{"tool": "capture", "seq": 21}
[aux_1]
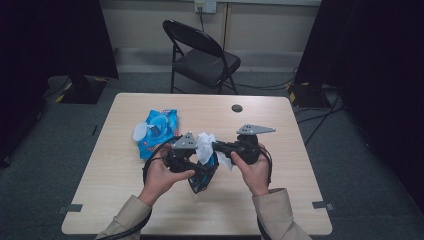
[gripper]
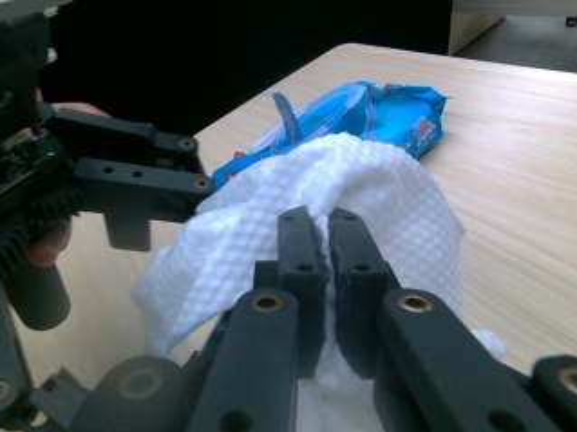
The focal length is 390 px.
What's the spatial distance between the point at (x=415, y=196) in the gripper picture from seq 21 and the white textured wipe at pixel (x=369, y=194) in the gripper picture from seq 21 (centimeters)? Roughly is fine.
~2 cm
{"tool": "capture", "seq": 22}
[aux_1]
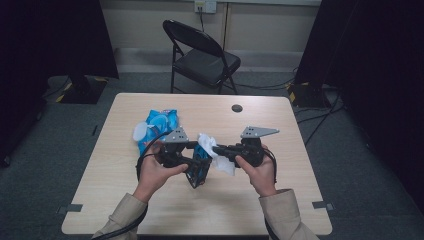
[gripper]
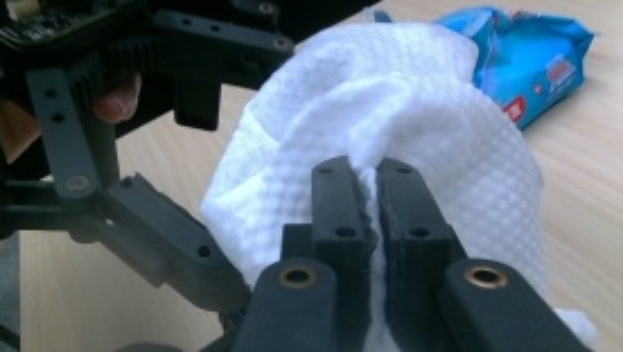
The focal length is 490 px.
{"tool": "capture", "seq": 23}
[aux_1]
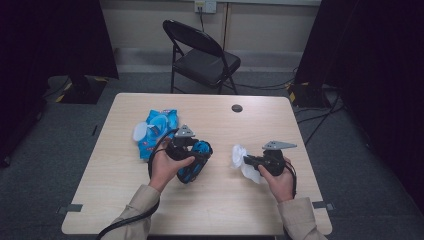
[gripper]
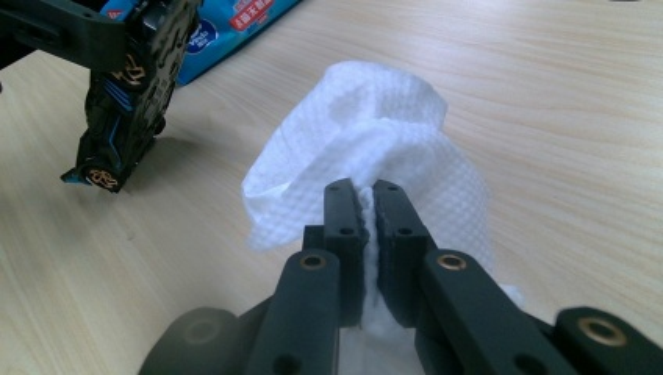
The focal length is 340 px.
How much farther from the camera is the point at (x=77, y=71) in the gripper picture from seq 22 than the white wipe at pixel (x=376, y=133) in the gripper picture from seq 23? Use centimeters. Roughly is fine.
3 cm
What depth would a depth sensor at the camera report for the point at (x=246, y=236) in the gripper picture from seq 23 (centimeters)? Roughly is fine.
~19 cm
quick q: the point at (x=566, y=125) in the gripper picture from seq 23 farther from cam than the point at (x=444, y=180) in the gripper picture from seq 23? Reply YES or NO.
YES
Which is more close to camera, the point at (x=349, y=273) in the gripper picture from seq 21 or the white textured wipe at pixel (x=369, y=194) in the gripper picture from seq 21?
the point at (x=349, y=273) in the gripper picture from seq 21
